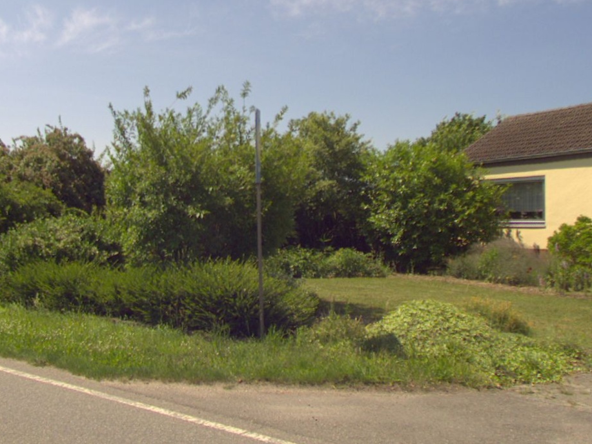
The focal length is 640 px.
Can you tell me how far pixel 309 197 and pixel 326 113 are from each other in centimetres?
1366

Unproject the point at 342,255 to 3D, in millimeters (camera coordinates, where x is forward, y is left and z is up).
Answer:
(18812, -1235, -911)

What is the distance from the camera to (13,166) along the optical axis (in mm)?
16012

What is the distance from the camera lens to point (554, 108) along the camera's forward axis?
2548cm

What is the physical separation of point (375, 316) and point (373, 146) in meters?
14.7

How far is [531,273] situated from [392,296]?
397 cm

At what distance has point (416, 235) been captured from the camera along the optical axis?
20.3m

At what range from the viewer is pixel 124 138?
10415 millimetres

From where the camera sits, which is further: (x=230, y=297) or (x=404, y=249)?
(x=404, y=249)

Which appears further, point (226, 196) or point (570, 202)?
point (570, 202)

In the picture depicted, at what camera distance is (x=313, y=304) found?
27.7ft

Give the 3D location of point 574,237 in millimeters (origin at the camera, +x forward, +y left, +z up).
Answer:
(19053, -7325, -395)

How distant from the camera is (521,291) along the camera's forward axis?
16.0 metres

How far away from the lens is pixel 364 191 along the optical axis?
22.1 m

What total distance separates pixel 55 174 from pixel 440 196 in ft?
37.5

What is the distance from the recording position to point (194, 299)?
8.19m

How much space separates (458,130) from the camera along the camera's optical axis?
32054 mm

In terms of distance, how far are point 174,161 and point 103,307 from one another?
263 centimetres

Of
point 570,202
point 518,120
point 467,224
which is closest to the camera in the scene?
point 467,224

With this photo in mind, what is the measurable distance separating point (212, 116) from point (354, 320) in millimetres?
4014

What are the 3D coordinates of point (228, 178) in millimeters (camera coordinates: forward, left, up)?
(10206, 1086, 669)

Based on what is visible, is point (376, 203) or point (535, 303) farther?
point (376, 203)

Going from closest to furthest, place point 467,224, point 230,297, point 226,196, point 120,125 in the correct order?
point 230,297 → point 226,196 → point 120,125 → point 467,224
